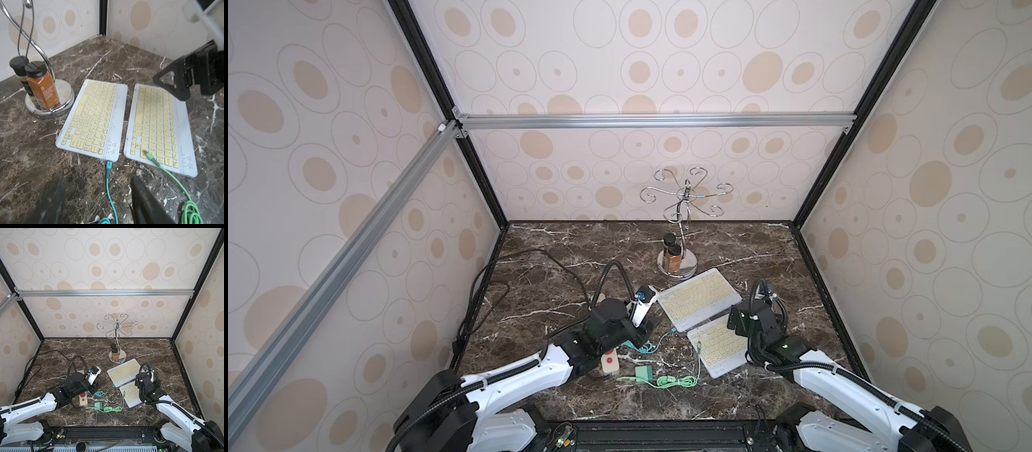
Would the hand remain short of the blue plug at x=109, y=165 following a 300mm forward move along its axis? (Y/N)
N
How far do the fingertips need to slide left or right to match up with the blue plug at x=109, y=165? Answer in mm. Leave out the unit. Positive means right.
+24
